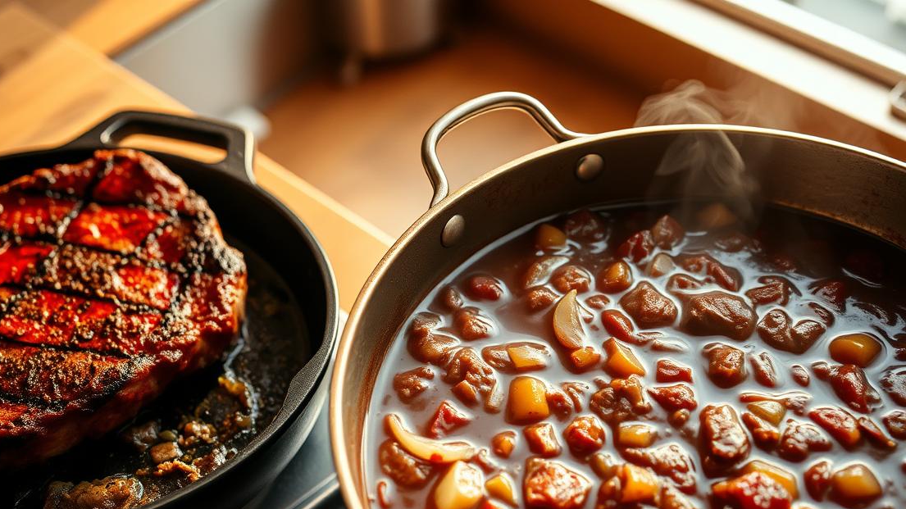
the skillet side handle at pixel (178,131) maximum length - 10.5 cm
